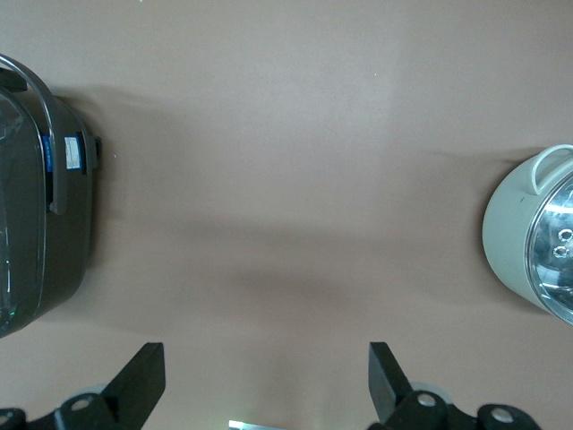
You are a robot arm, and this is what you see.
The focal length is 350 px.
Where does the lid located at (22,194) sit laterally compared with the fingertips (cm)? Use a full sentence. Answer: Taken left-right from the claw, the lid located at (22,194) is located 31.9 centimeters left.
how far do the fingers have to go forward to get to the lid located at (22,194)
(Unit: cm) Use a full sentence. Answer: In the pointing direction, the distance still to close between the jaws and the lid located at (22,194) is 26.6 centimeters.
in my own camera frame should I move up or down so I'm pointing straight at the lid located at (22,194)
Use a full sentence. Answer: From the wrist cam's viewpoint, getting the tool on the lid located at (22,194) means going up.
